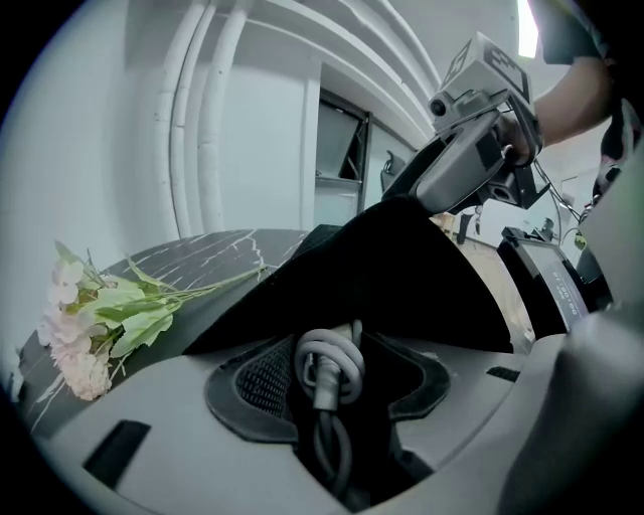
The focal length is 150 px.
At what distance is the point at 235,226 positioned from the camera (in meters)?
0.72

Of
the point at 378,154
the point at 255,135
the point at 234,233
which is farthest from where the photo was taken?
the point at 378,154

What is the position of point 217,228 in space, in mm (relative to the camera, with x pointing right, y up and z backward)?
(-439, 114, -544)

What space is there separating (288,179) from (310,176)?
0.545ft

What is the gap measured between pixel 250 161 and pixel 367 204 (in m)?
1.52

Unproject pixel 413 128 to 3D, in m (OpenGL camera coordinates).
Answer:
(1.170, 1.717, -1.501)

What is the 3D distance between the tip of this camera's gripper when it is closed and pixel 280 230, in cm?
37.1

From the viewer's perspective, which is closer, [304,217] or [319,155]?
[304,217]

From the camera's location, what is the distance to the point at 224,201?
56.1 centimetres

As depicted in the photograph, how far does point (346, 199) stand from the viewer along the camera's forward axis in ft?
5.52

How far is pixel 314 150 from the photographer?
88.3cm

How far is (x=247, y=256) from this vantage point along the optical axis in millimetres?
268

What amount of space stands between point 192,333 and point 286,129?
1016 mm

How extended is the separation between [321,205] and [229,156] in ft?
3.28

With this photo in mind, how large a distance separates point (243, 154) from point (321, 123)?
3.233 ft

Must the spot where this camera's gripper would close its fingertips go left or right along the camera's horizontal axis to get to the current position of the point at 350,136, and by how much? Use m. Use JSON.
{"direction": "right", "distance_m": 0.283}

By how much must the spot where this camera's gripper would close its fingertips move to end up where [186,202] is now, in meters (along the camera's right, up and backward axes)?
(-0.535, 0.260, -0.334)

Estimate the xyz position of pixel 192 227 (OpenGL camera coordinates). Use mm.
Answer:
(-528, 115, -490)

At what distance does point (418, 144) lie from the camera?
2001mm

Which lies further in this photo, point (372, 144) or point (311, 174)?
point (372, 144)

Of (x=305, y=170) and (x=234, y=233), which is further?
(x=305, y=170)

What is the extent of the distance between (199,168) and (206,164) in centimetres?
3.2

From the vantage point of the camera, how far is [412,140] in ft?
6.21

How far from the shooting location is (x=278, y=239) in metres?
0.36

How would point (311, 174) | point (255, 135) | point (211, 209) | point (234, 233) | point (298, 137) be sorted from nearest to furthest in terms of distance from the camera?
point (234, 233)
point (211, 209)
point (255, 135)
point (298, 137)
point (311, 174)

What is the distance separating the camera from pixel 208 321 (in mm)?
131
